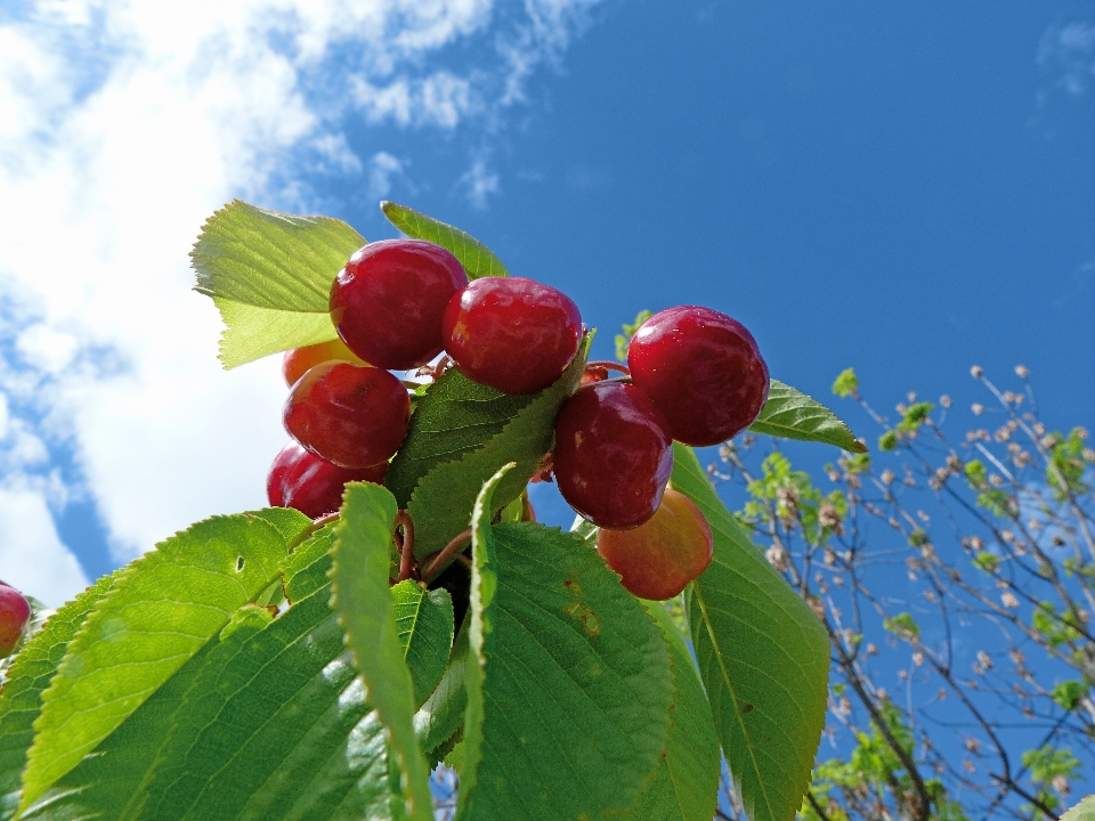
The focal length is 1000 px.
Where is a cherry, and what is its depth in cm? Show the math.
Location: (611, 454)
Endpoints: (602, 382), (622, 527)
Size in the image = sqrt((622 - 602)**2 + (527 - 382)**2) = 146 px
Physical size ~ 2.4 cm
Depth = focal length * physical size / size in the image = 1000 * 2.4 / 146 = 16.4 cm
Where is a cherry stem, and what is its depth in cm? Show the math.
Location: (404, 545)
Endpoints: (403, 511), (406, 579)
Size in the image = sqrt((406 - 403)**2 + (579 - 511)**2) = 68 px
Physical size ~ 1.1 cm
Depth = focal length * physical size / size in the image = 1000 * 1.1 / 68 = 16.2 cm
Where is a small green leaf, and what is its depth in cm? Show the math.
Location: (151, 633)
Endpoints: (23, 802), (283, 510)
Size in the image = sqrt((283 - 23)**2 + (802 - 510)**2) = 391 px
Physical size ~ 5.4 cm
Depth = focal length * physical size / size in the image = 1000 * 5.4 / 391 = 13.8 cm
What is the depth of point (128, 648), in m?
0.135
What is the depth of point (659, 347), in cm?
17.6
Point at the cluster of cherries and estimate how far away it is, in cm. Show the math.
Location: (520, 356)
Endpoints: (291, 352), (729, 438)
Size in the image = sqrt((729 - 291)**2 + (438 - 352)**2) = 446 px
Physical size ~ 7.8 cm
Depth = focal length * physical size / size in the image = 1000 * 7.8 / 446 = 17.5 cm
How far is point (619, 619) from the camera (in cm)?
14.6
